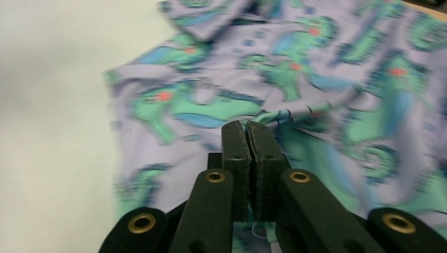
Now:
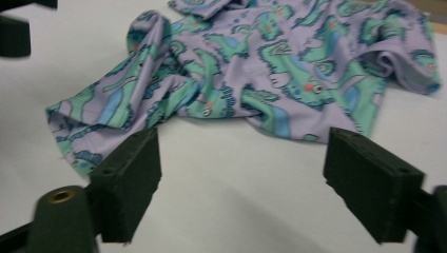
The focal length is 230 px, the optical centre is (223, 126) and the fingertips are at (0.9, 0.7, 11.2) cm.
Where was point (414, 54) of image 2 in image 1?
out of view
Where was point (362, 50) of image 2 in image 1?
[445, 135]
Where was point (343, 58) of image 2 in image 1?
[413, 157]
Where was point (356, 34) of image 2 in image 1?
[440, 95]
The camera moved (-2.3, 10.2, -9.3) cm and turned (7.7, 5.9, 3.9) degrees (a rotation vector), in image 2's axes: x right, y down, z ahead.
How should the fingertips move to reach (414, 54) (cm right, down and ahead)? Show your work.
In image 1: out of view, so can't triangulate
Depth ~ 23.4 cm
Right of the camera ~ 19.7 cm
Down from the camera ~ -7.4 cm
Offset = (right, down, depth) - fingertips = (19.7, -7.4, 23.4) - (0.9, 0.7, 11.2) = (18.8, -8.1, 12.2) cm
Between the fingers? no
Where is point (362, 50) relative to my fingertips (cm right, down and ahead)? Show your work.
In image 1: (445, 135)
Lens distortion: small
With the camera's turn undone = (445, 135) rotated by (-7.7, -5.9, -3.9) degrees = (406, 151)
Shift in y = 151 - 50 = 101 px
Pixels from centre = 151 - 126 = 25 px
Depth = (focal length * move down - pixels from centre * move ahead) / shift = (230 * 10.2 - 25 * (-9.3)) / 101 = (2346 - (-232.5)) / 101 = 2578.5 / 101 = 25.5 cm
Right of the camera ~ 15.6 cm
Down from the camera ~ -8.5 cm
Offset = (right, down, depth) - fingertips = (15.6, -8.5, 25.5) - (0.9, 0.7, 11.2) = (14.7, -9.2, 14.3) cm
Between the fingers? no
